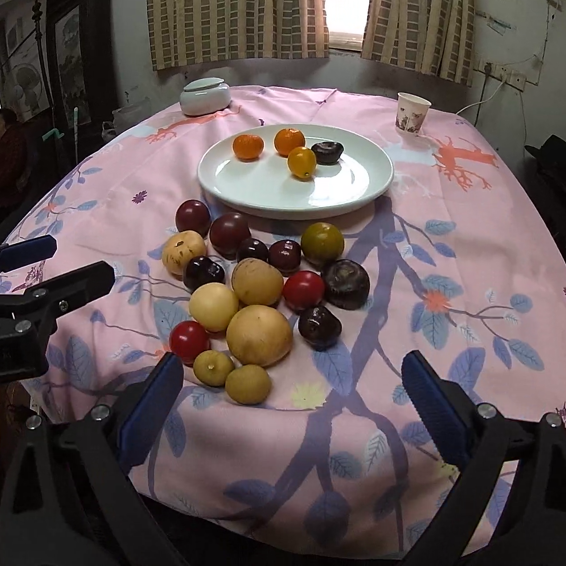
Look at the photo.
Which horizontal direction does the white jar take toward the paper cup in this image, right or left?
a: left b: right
b
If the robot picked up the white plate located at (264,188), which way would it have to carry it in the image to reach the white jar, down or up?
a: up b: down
a
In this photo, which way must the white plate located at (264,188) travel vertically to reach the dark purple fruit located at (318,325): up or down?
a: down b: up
a
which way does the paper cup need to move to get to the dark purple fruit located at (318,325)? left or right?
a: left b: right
a
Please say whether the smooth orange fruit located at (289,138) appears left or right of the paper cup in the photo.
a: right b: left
b
